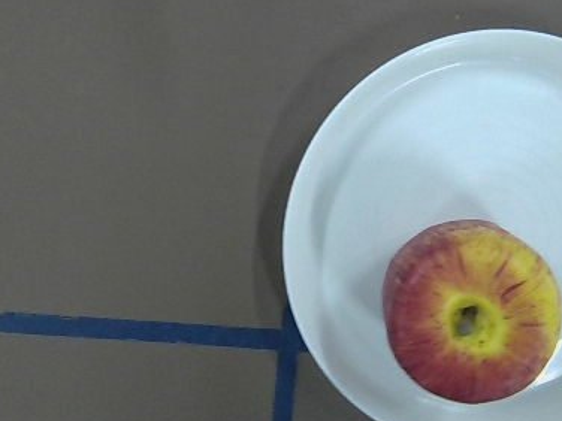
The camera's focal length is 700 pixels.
viewer distance to pixel [428, 417] ... 0.316 m.
Distance (pixel [440, 88], pixel [207, 188]) ... 0.114 m.
measured depth of pixel [207, 188] ... 0.317 m.
pixel [250, 272] depth value ... 0.322 m.
pixel [99, 309] distance to camera ... 0.323 m.
